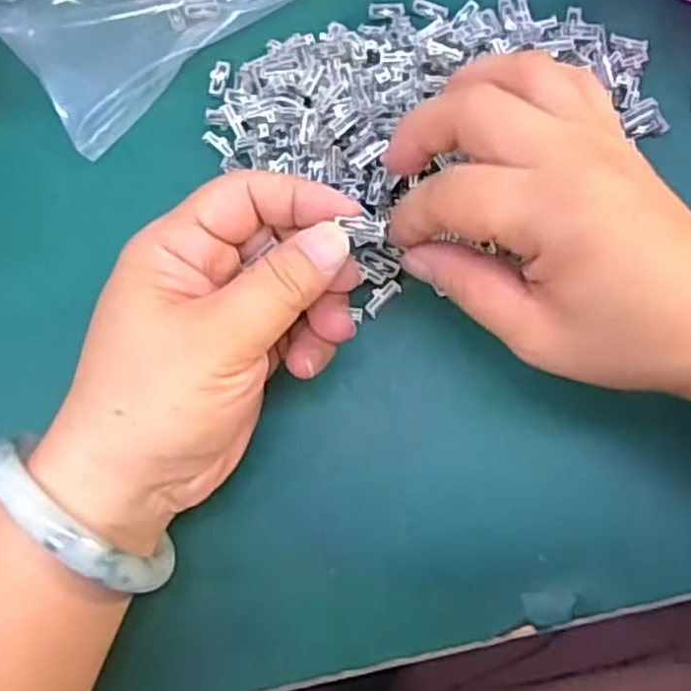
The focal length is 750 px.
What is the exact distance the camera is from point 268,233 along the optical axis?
256 mm

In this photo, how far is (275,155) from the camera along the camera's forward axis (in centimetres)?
30.3

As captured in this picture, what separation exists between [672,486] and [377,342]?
12.2 centimetres

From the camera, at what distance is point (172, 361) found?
217mm

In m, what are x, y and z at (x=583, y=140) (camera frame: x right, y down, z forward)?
(0.072, -0.065, 0.218)

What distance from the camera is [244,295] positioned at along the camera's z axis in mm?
222

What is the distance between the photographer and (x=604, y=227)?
20.5 cm

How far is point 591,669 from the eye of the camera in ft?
1.10

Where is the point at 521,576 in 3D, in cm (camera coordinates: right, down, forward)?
(6.4, 7.7, 28.9)

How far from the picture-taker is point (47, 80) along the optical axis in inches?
12.51

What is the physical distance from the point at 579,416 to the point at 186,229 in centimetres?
16.4

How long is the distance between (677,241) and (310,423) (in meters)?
0.15

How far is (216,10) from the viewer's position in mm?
326

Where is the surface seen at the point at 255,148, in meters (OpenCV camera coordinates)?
(-0.038, -0.087, 0.306)

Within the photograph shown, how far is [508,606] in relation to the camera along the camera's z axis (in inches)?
11.32

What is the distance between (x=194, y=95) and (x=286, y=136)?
0.180 ft
